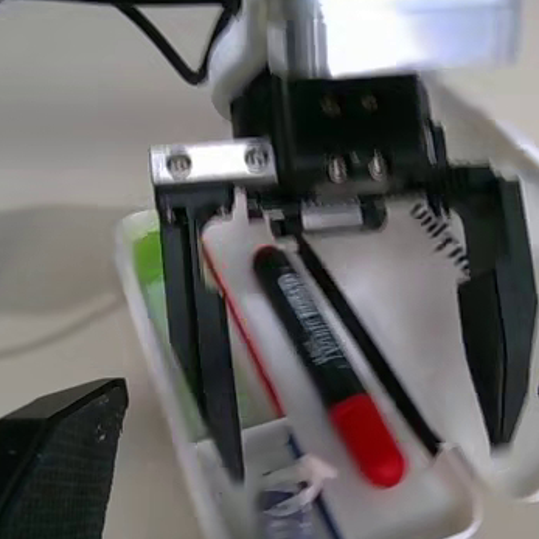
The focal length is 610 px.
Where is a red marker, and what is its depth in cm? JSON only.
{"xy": [356, 420], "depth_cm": 22.9}
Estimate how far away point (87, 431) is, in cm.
8.4
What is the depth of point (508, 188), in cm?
16.8
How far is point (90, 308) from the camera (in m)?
0.286
